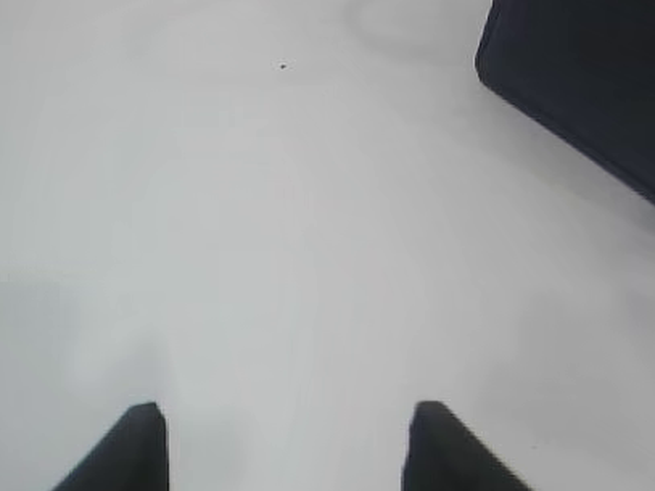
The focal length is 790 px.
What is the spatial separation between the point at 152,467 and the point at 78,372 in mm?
271

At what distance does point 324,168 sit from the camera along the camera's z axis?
1.429ft

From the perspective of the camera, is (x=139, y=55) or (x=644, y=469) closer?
(x=644, y=469)

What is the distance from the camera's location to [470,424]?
338 millimetres

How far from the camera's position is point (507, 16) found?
1.402 ft

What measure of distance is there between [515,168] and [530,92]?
4.4 cm

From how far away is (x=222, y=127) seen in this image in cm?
45.8

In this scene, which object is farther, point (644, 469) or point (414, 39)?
point (414, 39)

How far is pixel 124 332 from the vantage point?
37.0 centimetres

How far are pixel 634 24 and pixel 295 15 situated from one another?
0.230 meters

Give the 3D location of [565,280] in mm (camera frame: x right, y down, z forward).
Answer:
(112, 17, 385)

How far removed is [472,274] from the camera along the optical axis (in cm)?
38.8

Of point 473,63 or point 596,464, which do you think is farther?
point 473,63

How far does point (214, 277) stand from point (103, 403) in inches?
3.22

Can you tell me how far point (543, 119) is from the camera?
44.6 centimetres

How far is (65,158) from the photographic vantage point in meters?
0.445

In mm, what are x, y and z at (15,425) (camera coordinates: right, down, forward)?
(-137, 79, 340)

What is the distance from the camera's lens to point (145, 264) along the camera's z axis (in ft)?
1.297

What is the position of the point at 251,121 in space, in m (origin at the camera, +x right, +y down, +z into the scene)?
(-0.044, -0.073, 0.461)

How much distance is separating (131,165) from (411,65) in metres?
0.180

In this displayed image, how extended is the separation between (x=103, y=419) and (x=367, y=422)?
0.115m
